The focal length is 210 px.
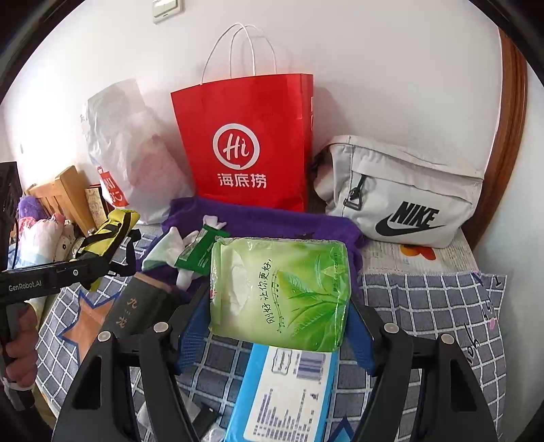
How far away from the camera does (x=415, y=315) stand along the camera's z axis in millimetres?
249

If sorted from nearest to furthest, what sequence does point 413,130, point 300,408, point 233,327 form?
1. point 233,327
2. point 300,408
3. point 413,130

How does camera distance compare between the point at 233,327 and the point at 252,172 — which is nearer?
the point at 233,327

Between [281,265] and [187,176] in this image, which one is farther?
[187,176]

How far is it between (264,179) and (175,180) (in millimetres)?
194

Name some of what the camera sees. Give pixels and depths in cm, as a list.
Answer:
- blue packet (289, 394): 15.1 cm
- green tissue pack (279, 292): 9.5 cm
- grey Nike bag (405, 194): 29.4 cm
- red paper bag (245, 143): 31.6 cm

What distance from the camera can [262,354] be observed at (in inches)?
7.25

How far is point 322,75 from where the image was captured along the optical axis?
31.1 cm

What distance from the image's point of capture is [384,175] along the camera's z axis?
0.296 meters

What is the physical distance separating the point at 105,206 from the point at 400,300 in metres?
0.989

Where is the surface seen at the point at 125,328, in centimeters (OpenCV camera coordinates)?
(-19.0, 12.1, 19.1)

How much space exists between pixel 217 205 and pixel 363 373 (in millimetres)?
385

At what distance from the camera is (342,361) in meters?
0.215

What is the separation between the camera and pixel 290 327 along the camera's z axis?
9.0 centimetres

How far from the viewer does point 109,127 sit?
0.812 ft

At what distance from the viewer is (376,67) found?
0.272 m

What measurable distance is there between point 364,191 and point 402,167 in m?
0.079

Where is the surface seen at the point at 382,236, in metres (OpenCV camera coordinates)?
(0.193, 0.010, 0.347)
